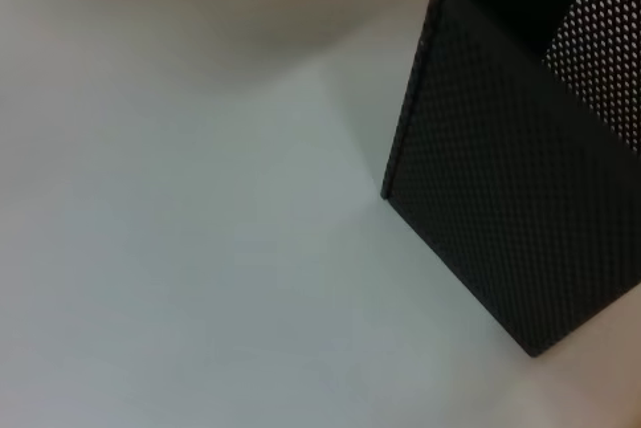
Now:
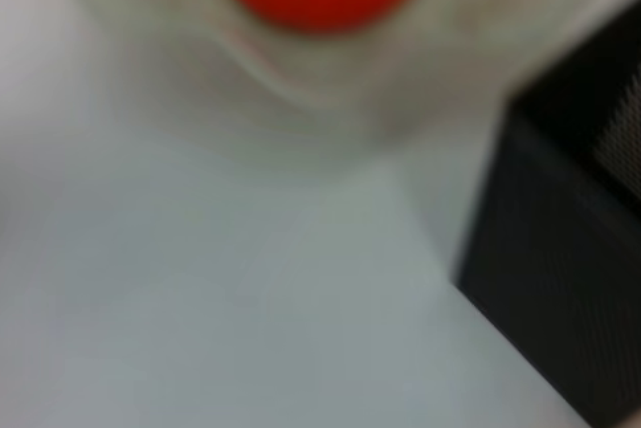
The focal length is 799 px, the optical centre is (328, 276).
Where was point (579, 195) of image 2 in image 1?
[515, 70]
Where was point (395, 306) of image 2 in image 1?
[317, 215]
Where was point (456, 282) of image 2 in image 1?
[384, 192]
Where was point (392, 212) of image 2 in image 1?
[318, 112]
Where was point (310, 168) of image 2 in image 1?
[228, 61]
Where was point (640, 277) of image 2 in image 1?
[579, 169]
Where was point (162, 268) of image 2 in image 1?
[56, 166]
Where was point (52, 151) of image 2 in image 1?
out of view
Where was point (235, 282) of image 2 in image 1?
[139, 185]
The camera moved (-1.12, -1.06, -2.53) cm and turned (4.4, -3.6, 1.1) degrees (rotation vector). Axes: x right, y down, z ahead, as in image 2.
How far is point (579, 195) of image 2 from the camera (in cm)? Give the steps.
Match in image 1: (515, 70)
Lens distortion: small
Without the rotation = (515, 70) rotated by (-4.4, 3.6, -1.1) degrees = (562, 127)
Shift in y = 127 - 195 = -68 px
Pixels from centre = 127 - 276 = -149 px
Depth = (focal length * move down - pixels from centre * move ahead) / shift = (799 * (-1.06) - (-149) * (-2.53)) / (-68) = (-846.94 - 376.97) / (-68) = -1223.91 / (-68) = 18.0 cm
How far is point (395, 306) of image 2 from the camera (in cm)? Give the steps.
Match in image 1: (317, 215)
Lens distortion: small
Without the rotation = (317, 215) rotated by (-4.4, 3.6, -1.1) degrees = (367, 276)
Shift in y = 276 - 306 = -30 px
Pixels from centre = 276 - 276 = 0 px
Depth = (focal length * move down - pixels from centre * move ahead) / shift = (799 * (-1.06) - 0 * (-2.53)) / (-30) = (-846.94 - 0) / (-30) = -846.94 / (-30) = 28.2 cm
